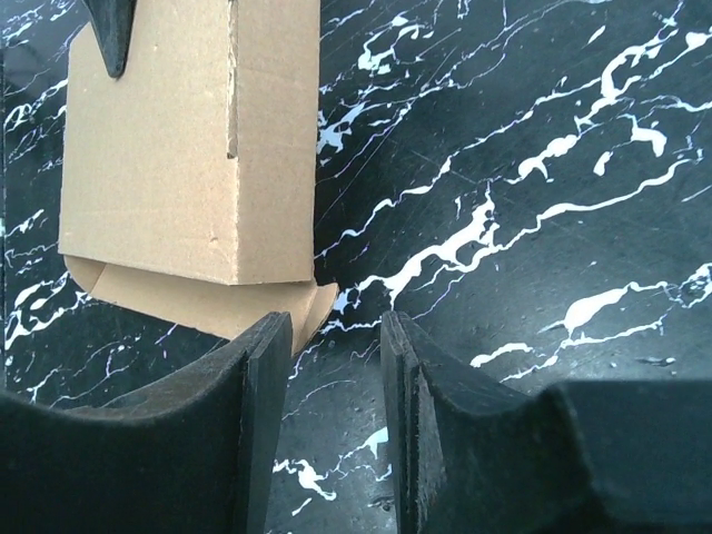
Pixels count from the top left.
When you look at this picture and think about how far things are from the camera, which would you say is nearer, point (654, 302) or point (234, 500)?

point (234, 500)

From this vantage point, how far off is point (373, 57)? In meters, please.

0.256 metres

Is the separation between point (442, 414) and the camera under 0.1 metres? Write 1 for yes and 0 for no.

1

Can you tell me which is farther away, point (565, 367) or point (233, 476)?

point (565, 367)

What is the true 3D distance from point (373, 57) to point (233, 476)? In meters, please.

0.239 metres

Let me check the distance from point (234, 500) to point (442, 414). In meters, please.

0.048 metres

